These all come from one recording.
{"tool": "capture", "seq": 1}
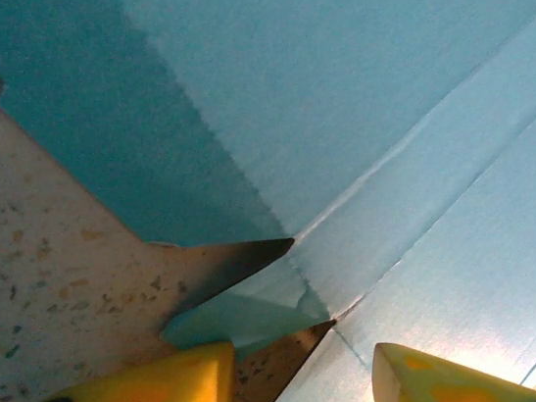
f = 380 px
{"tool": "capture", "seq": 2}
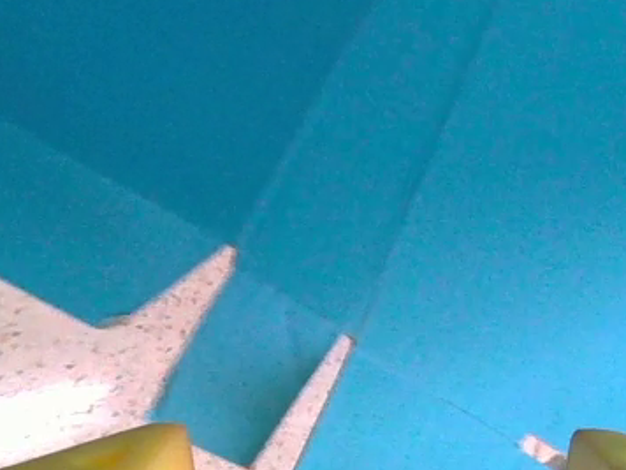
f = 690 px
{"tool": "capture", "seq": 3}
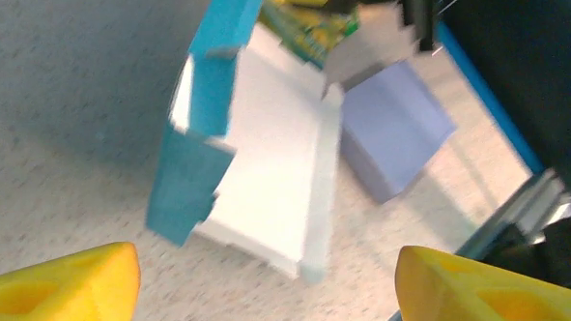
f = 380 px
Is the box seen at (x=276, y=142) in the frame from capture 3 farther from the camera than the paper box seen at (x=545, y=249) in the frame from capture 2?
Yes.
